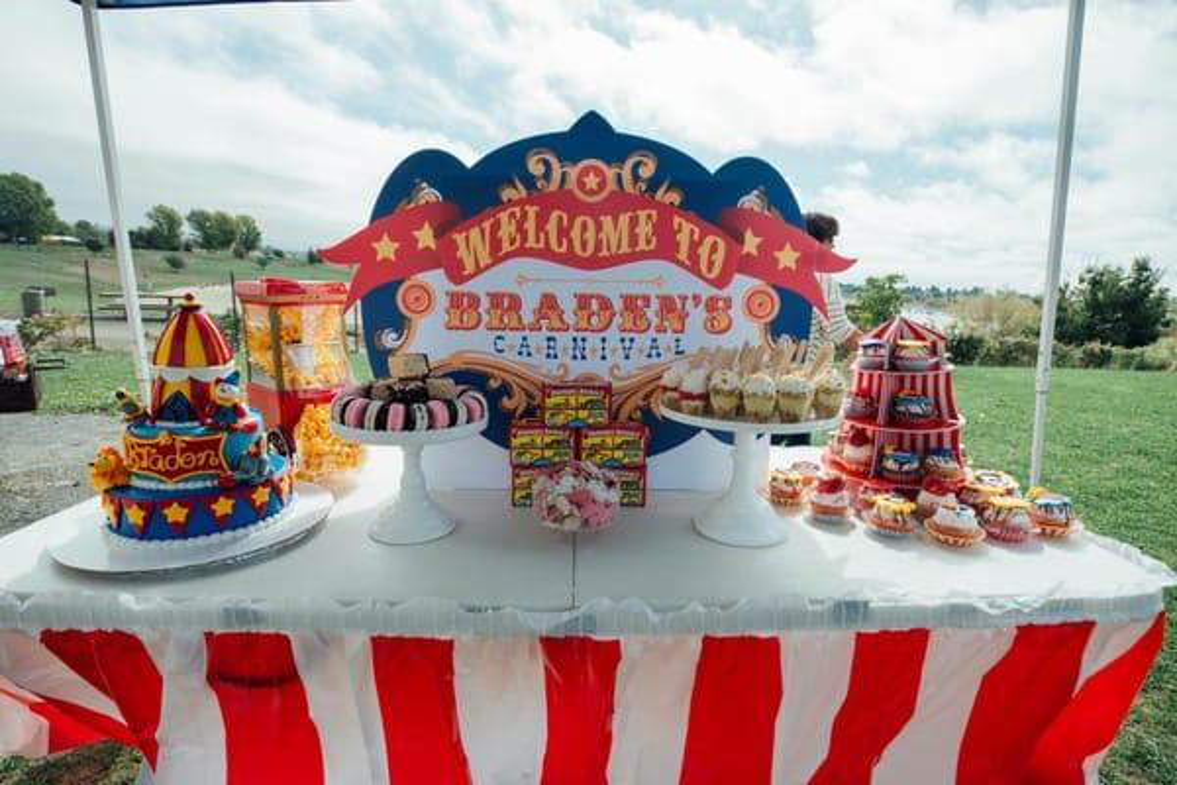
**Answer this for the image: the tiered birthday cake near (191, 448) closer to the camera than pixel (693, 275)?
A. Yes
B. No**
A.

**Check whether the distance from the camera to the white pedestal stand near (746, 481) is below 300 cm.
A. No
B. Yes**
B.

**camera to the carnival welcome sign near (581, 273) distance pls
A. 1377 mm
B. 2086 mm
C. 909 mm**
A.

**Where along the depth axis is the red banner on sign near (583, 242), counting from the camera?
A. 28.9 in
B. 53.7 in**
B.

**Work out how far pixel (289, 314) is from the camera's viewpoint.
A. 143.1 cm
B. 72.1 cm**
A.

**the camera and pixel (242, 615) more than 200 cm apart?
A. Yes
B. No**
B.

